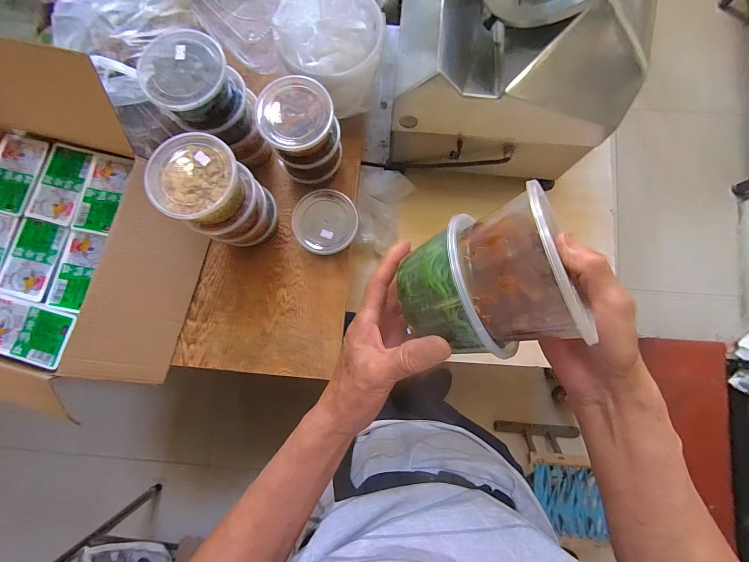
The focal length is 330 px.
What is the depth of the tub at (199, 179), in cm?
43.3
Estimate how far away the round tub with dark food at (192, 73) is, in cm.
46.0
